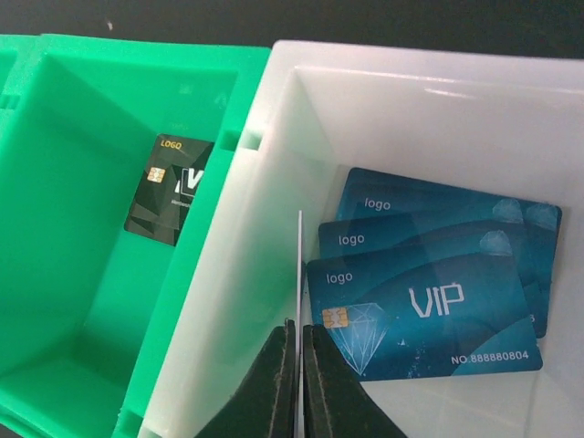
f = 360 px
What margin of depth does the point at <111, 184> have over the point at <277, 54>?
The point at <111, 184> sits 9.0 cm further back.
What margin of depth does the point at <99, 422> have over the point at <257, 196>?
The point at <99, 422> sits 5.0 cm further back.
What margin of depth does the point at <68, 100> have over the point at <474, 373>?
The point at <68, 100> sits 3.1 cm further back.
